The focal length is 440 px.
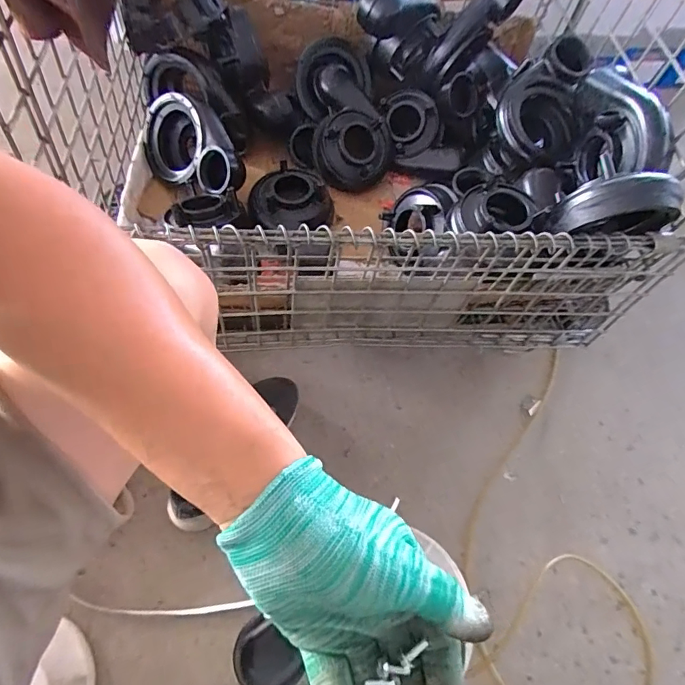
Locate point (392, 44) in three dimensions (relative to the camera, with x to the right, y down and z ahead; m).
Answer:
(0.086, -0.511, 0.763)

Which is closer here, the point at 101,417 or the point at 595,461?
the point at 101,417

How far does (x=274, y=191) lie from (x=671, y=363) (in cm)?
87.3

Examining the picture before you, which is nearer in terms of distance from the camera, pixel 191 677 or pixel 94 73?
pixel 94 73

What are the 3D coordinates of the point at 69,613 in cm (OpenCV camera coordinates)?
(-38.7, 38.5, 63.1)

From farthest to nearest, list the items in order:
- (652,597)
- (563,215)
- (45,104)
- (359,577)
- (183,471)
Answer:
(652,597) > (563,215) > (45,104) > (183,471) > (359,577)

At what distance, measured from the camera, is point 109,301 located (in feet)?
0.73

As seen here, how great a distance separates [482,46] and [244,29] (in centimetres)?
42.0

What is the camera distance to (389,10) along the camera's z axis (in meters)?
0.70

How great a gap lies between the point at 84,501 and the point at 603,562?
2.644ft

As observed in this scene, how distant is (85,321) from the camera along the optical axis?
0.724 feet

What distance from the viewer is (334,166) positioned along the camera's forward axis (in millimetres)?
799

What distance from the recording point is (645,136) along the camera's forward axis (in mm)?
572

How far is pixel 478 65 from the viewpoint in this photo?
81.0 cm

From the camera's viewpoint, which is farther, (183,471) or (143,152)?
(143,152)

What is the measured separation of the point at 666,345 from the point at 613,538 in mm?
431

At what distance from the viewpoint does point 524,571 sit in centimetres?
72.2

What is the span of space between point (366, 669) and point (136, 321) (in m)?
0.23

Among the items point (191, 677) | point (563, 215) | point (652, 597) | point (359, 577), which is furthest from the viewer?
point (652, 597)

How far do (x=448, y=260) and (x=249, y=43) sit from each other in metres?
0.60

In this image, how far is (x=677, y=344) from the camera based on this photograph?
94.6cm

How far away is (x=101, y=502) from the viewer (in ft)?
1.23

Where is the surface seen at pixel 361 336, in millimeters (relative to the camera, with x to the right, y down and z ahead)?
(30, -9, 707)
